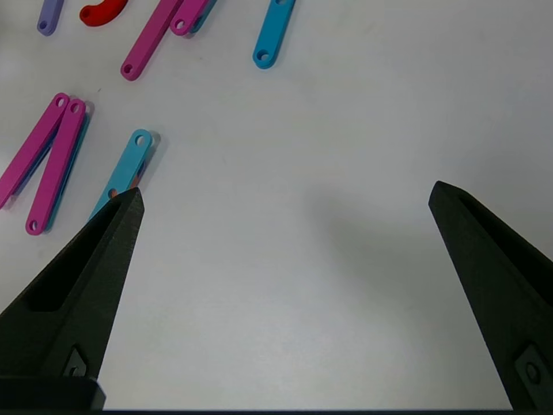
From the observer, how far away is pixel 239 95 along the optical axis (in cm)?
30.7

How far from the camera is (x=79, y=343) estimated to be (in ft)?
0.254

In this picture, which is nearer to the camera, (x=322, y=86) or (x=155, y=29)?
(x=322, y=86)

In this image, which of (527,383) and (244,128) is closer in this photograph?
(527,383)

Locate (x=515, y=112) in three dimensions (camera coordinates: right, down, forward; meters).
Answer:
(0.157, -0.063, 0.254)

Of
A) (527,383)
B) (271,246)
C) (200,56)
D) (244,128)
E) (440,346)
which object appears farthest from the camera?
(200,56)

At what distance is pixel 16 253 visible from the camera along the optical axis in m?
0.333

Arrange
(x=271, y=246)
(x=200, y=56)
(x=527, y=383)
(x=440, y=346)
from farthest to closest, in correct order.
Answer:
(x=200, y=56) > (x=271, y=246) > (x=440, y=346) > (x=527, y=383)

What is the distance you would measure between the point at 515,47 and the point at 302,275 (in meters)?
0.212

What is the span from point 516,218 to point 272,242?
0.519ft

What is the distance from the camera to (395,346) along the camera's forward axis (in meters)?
0.241

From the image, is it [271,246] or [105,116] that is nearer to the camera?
[271,246]

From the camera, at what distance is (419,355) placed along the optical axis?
23.7 centimetres

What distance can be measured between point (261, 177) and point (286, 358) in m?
0.131

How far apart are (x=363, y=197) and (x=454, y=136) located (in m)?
0.073

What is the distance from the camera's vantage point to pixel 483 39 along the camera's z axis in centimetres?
26.8

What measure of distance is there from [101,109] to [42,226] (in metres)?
0.118

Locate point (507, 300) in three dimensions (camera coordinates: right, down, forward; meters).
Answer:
(0.053, 0.021, 0.088)

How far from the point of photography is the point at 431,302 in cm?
24.2

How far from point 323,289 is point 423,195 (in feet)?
0.303

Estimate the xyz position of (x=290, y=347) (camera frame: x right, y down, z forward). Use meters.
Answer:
(0.009, 0.096, 0.257)

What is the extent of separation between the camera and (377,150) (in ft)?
0.887

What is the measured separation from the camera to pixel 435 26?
0.913 feet
